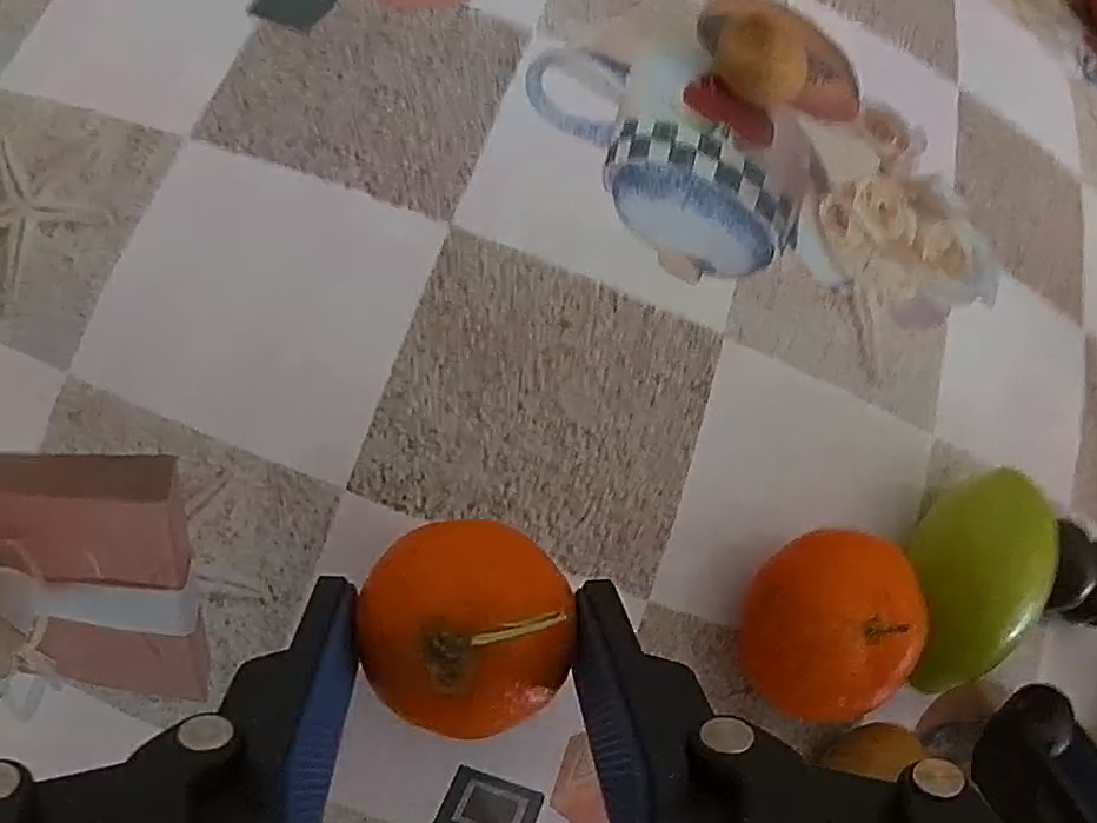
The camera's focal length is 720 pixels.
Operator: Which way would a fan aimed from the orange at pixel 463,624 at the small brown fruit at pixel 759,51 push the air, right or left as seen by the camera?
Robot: Right.
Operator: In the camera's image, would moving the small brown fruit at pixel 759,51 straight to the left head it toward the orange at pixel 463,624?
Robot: Yes.
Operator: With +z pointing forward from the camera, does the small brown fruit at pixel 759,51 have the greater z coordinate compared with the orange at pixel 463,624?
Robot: Yes.
